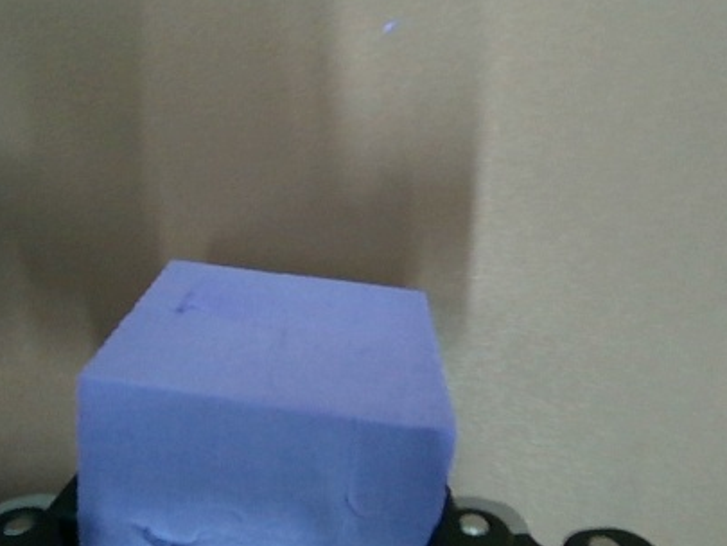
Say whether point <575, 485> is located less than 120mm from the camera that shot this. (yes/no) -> No
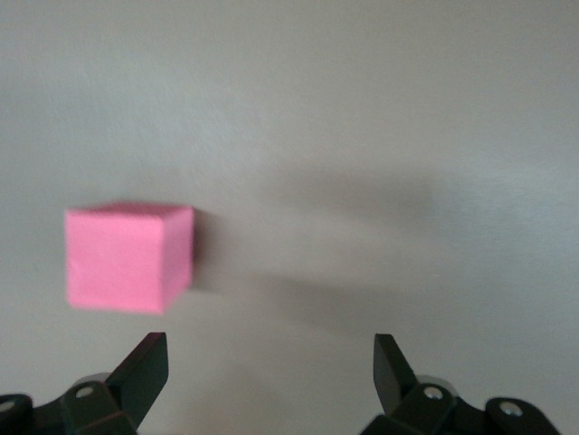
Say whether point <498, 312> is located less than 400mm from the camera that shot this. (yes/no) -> Yes
